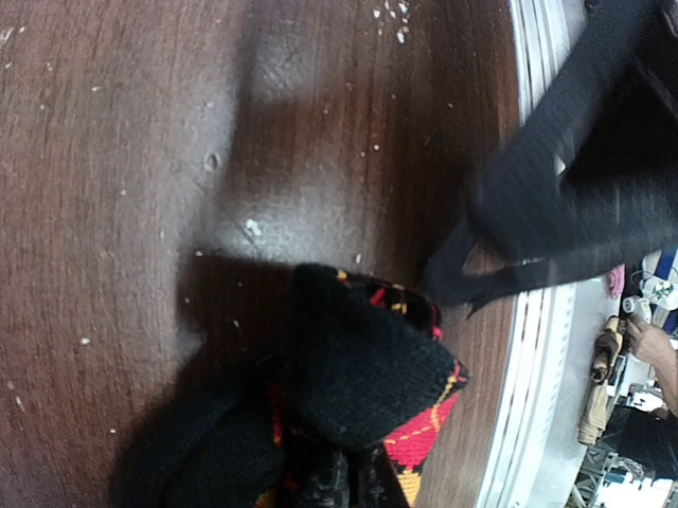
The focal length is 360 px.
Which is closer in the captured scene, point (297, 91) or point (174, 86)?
point (174, 86)

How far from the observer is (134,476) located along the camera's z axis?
0.210 feet

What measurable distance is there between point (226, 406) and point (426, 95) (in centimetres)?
12.1

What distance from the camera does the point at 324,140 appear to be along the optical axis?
0.310 ft

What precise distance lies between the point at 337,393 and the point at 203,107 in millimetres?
69

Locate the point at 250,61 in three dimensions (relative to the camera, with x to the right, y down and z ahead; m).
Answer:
(-0.024, -0.051, 0.077)

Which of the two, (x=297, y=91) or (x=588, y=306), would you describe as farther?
(x=588, y=306)

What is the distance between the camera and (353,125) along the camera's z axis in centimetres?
10.1

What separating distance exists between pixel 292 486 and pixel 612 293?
1.749 feet

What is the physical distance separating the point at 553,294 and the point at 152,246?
25.4 centimetres

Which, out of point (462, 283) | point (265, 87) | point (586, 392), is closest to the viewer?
point (265, 87)

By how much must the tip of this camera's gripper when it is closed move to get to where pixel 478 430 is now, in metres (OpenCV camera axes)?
(0.072, 0.040, 0.085)

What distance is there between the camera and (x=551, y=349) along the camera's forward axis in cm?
24.0

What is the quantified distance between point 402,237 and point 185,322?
0.073 m

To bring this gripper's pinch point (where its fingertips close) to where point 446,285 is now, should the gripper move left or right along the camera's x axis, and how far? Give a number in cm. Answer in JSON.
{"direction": "right", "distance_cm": 3.4}

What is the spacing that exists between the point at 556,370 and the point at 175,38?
32.7 cm

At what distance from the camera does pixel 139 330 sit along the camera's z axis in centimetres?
6.8

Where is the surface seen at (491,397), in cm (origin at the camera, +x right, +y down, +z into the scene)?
(8.1, 7.5, 18.3)

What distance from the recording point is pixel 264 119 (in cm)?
8.2

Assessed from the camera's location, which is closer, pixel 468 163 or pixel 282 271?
pixel 282 271

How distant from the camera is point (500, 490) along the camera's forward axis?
0.229 meters

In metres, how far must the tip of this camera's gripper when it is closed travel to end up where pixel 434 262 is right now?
0.069

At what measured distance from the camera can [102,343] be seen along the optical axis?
0.205 feet

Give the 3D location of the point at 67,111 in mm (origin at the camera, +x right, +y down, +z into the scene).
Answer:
(-57, -31, 52)

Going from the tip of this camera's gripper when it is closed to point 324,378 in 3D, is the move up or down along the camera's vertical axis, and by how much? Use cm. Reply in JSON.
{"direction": "up", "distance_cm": 3.1}

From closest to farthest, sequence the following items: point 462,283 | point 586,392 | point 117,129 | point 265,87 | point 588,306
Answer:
point 117,129
point 265,87
point 462,283
point 588,306
point 586,392

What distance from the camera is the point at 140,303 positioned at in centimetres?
6.8
